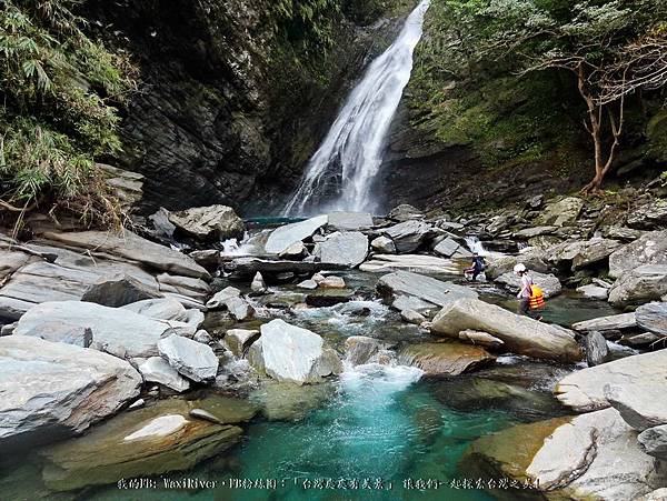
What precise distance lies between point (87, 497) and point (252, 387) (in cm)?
191

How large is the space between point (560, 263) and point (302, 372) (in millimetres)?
7663

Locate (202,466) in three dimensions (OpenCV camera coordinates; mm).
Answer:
(-1063, 1755, 3324)

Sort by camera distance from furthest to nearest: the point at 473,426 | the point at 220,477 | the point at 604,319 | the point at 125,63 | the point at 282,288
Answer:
the point at 125,63 > the point at 282,288 > the point at 604,319 > the point at 473,426 > the point at 220,477

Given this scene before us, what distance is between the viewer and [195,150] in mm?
15180

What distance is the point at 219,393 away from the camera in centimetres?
444

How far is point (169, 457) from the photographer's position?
3.36 meters

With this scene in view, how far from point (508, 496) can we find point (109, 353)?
417 cm

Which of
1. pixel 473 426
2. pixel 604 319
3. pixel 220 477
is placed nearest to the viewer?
pixel 220 477

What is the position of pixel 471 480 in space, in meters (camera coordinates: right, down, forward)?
(1.08, 1.80, 3.19)

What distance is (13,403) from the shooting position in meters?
3.26

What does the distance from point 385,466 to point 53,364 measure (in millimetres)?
3102

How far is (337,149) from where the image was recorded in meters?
21.1

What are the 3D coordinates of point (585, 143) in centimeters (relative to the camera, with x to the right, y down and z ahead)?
(995, -422, 1614)

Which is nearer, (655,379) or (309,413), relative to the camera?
(655,379)

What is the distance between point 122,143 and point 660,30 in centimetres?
1505

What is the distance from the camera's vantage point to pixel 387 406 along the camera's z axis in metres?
4.41

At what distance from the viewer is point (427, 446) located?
3.73m

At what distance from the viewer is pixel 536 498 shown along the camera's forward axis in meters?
2.86

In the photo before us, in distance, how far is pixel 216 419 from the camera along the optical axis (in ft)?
12.7

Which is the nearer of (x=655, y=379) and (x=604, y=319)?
(x=655, y=379)

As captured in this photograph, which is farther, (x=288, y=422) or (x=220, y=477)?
(x=288, y=422)

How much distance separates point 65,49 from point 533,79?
678 inches
